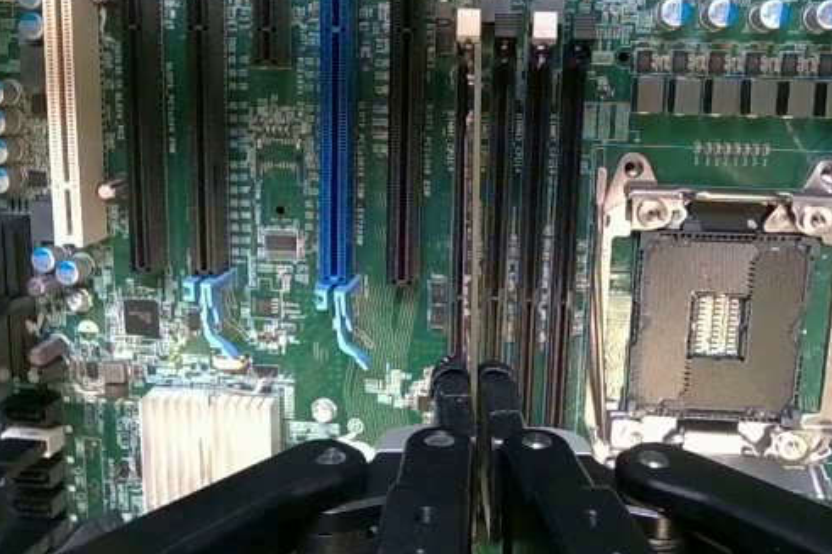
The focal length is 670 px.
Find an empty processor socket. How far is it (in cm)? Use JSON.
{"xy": [719, 315], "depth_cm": 20.0}
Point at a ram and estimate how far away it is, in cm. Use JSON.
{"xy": [477, 214], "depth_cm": 19.7}
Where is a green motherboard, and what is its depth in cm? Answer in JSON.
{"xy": [278, 138], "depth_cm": 20.7}
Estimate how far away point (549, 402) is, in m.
0.207
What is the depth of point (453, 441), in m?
0.108
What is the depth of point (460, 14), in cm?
18.0
